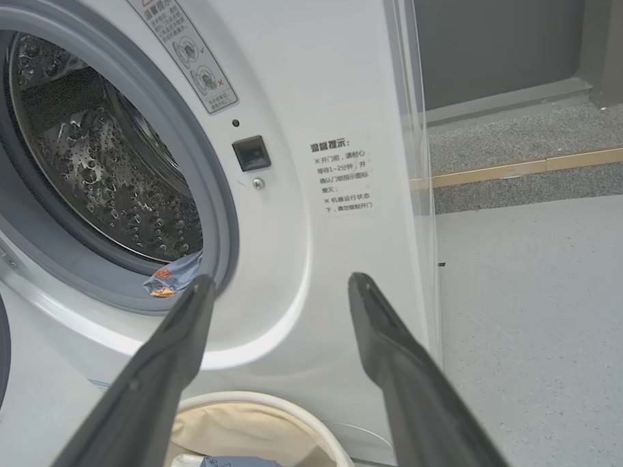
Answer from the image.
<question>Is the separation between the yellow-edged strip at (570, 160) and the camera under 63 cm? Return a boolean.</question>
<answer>False</answer>
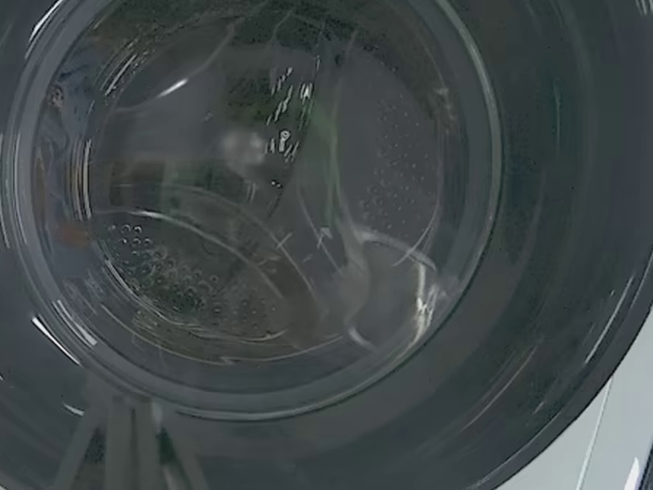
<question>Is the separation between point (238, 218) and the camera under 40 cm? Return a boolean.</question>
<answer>False</answer>
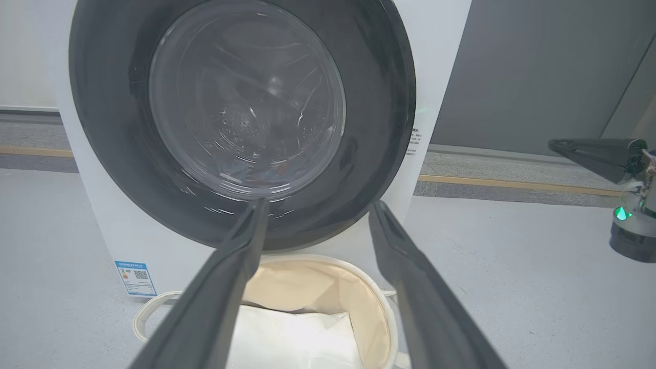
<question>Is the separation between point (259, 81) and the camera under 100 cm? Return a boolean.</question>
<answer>True</answer>
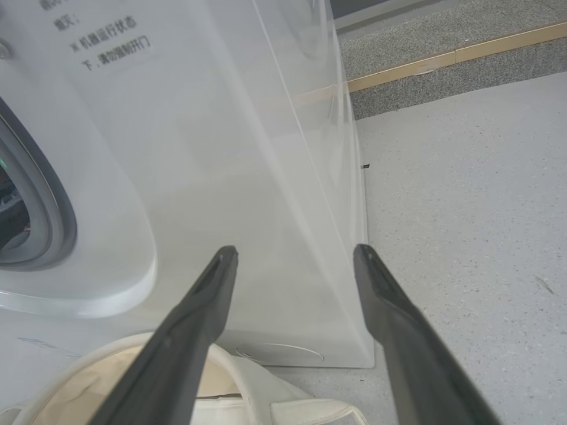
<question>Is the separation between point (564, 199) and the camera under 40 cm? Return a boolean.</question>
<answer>False</answer>
